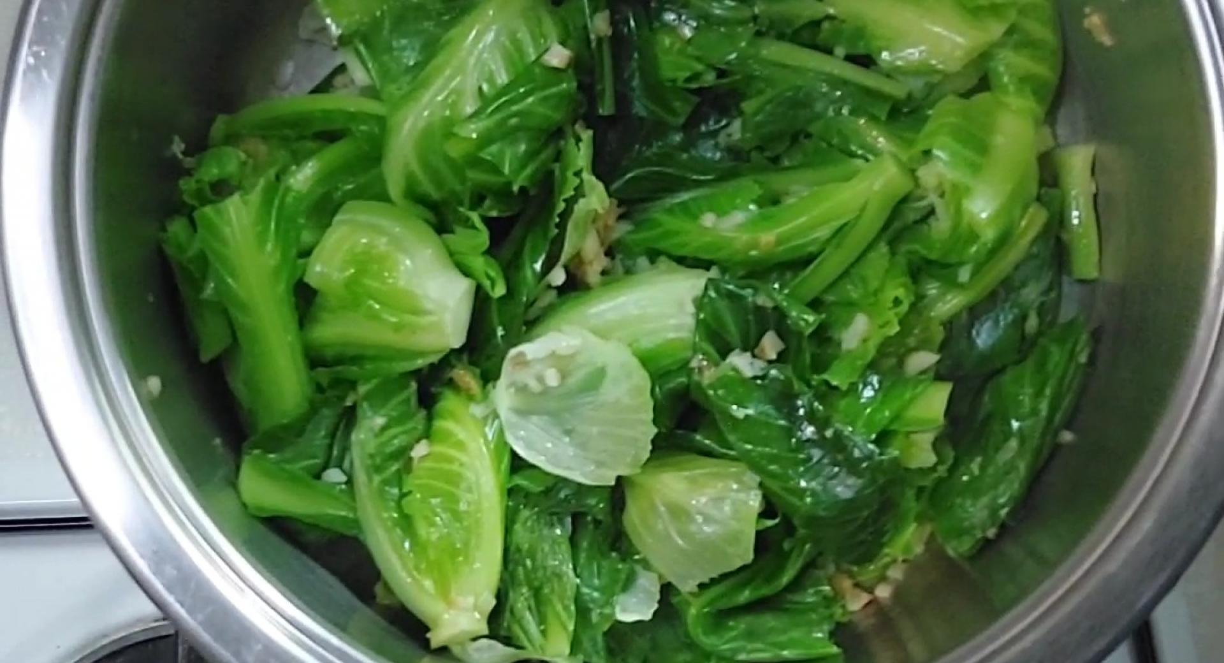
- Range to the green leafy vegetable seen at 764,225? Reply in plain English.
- Measured from the camera, the green leafy vegetable seen at 764,225 is 0.410 m away.
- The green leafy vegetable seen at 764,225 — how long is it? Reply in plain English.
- The physical length of the green leafy vegetable seen at 764,225 comes to roughly 0.061 m.
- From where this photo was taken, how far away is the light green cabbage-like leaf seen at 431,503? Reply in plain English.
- Relative to the camera, the light green cabbage-like leaf seen at 431,503 sits at a depth of 0.396 m.
